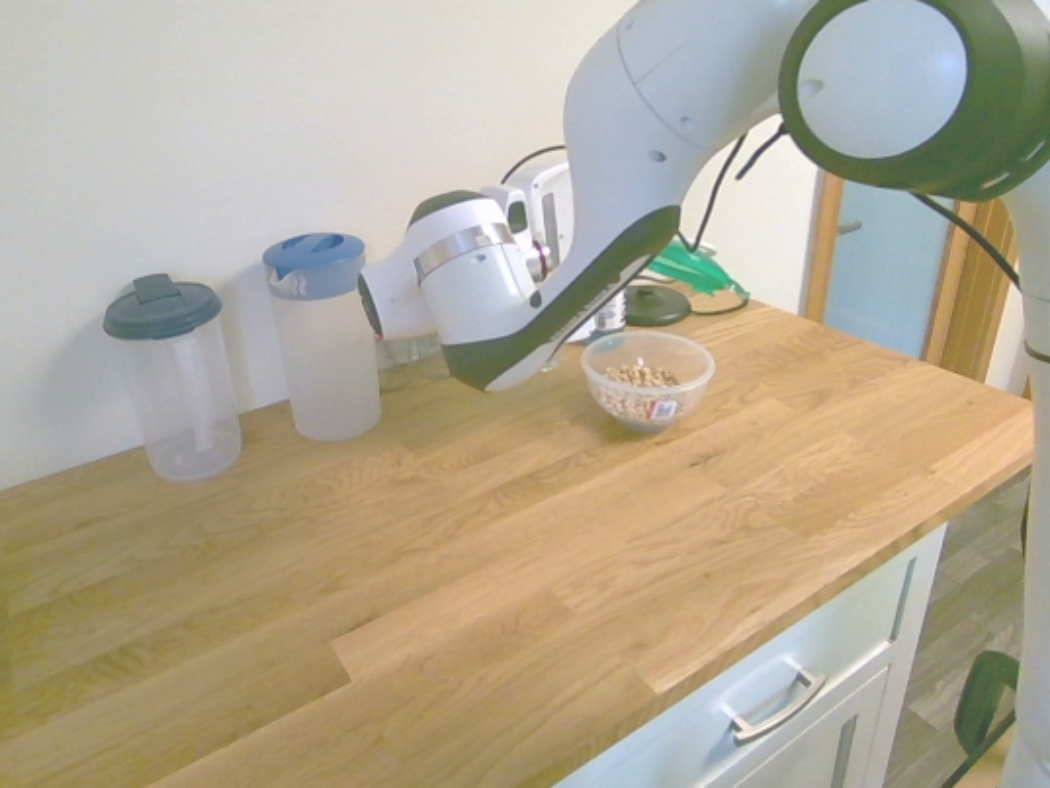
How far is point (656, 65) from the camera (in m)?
0.46
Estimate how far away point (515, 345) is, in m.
0.64
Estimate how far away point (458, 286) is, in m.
0.66
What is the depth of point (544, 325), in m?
0.61
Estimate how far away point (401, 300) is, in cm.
72.4
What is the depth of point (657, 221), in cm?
53.3
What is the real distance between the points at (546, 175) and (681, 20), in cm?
34.9
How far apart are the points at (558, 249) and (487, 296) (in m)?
0.20
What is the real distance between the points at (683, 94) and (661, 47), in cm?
3.0
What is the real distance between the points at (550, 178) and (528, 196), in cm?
3.2
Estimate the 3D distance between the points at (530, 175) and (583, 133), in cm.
27.8
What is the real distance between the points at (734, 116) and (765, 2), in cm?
6.8
